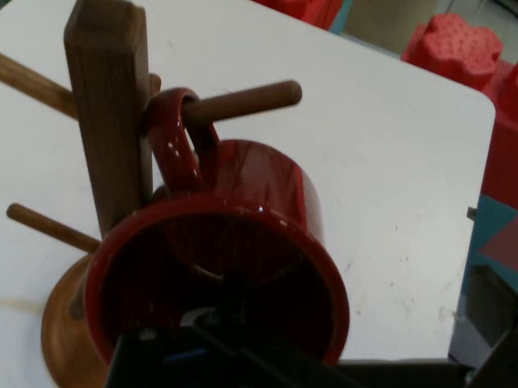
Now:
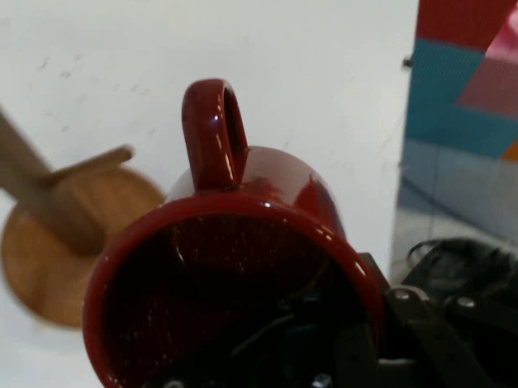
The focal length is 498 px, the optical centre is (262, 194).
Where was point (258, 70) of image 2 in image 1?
[330, 187]
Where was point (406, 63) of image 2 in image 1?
[472, 211]
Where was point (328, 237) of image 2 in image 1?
moved
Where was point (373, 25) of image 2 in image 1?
[441, 170]
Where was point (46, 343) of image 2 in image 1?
out of view
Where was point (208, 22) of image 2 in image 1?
[290, 133]
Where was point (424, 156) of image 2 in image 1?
hidden
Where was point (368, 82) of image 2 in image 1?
[433, 222]
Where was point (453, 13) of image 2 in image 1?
[497, 170]
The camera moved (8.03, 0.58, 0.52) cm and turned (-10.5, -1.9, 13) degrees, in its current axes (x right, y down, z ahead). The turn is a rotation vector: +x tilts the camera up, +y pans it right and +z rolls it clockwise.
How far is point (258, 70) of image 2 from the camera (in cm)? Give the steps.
Match in image 1: (330, 187)
Lens distortion: small
Without the rotation = (330, 187) rotated by (10.5, 1.9, -13) degrees = (335, 77)
Disparity in x = 335 - 258 = 77 px
Pixels from centre = 335 - 262 = 73 px
Depth = (focal length · move right - pixels from centre · move ahead) / disparity = (498 · 8.03 - 73 · 0.52) / 77 = (3998.94 - 37.96) / 77 = 3960.98 / 77 = 51.4 cm
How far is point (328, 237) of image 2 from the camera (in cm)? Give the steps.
Match in image 1: it moved, so can't triangulate
Depth ≈ 13.0 cm
